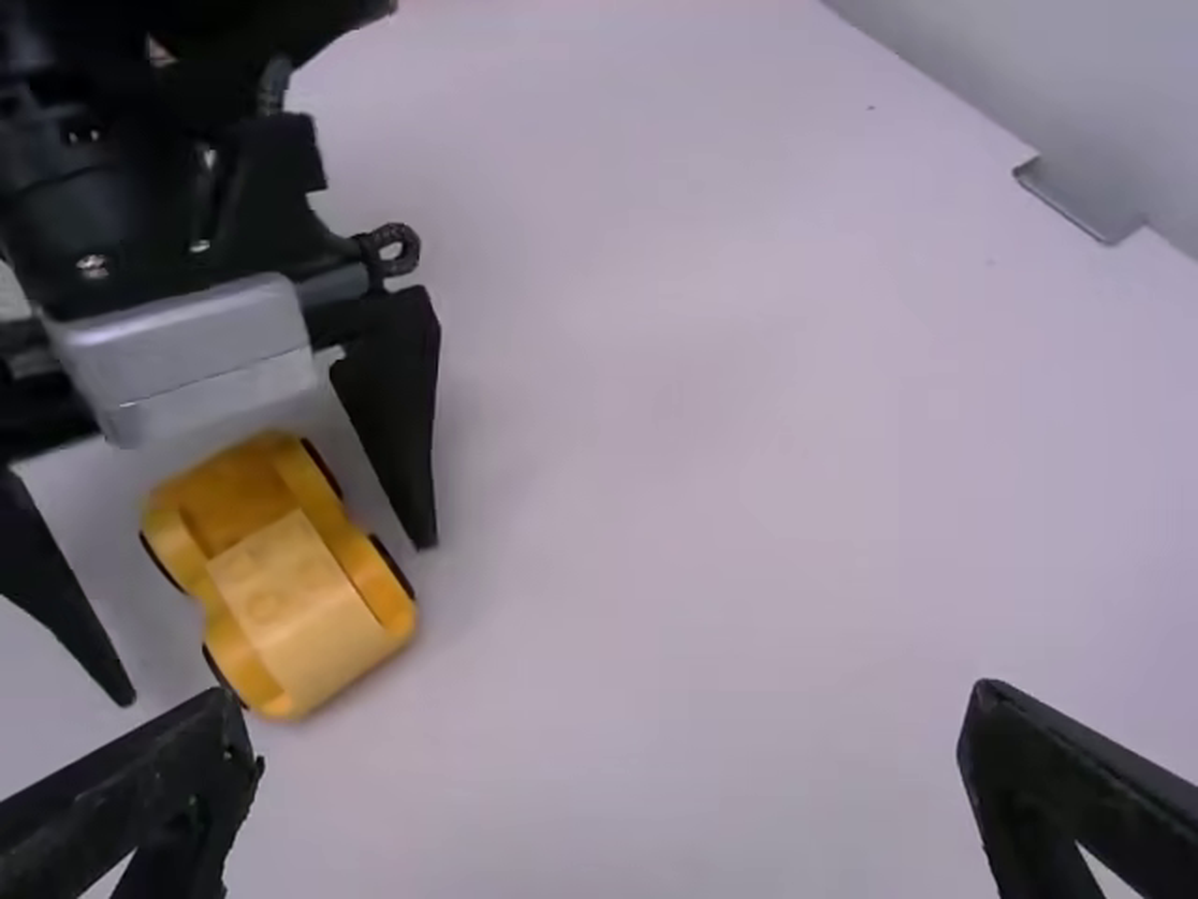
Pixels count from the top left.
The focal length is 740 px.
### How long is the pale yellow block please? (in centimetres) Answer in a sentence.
I'd say 5.2 cm.

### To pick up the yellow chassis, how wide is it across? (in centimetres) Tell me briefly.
Roughly 5.1 cm.

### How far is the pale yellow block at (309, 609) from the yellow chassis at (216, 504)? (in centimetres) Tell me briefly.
About 5.7 cm, straight-line.

